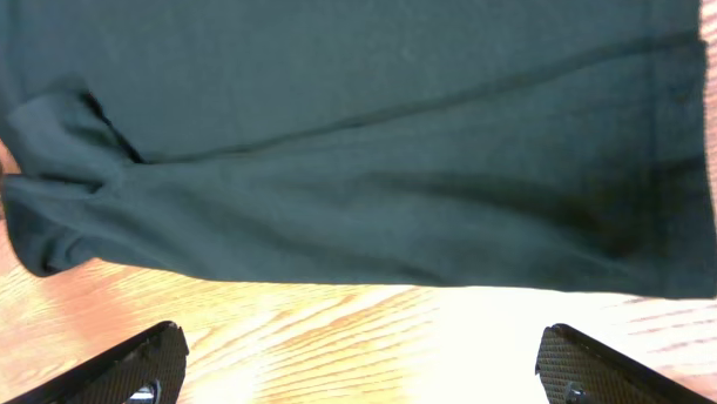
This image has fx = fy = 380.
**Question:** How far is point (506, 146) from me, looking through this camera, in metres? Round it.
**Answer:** 0.20 m

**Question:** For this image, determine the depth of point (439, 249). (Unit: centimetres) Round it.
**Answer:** 24 cm

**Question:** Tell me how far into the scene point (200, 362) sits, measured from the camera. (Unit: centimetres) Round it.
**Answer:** 41 cm

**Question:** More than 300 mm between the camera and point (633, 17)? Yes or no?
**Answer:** no

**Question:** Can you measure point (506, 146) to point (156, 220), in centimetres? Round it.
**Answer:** 31 cm

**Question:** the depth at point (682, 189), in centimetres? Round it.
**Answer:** 17 cm

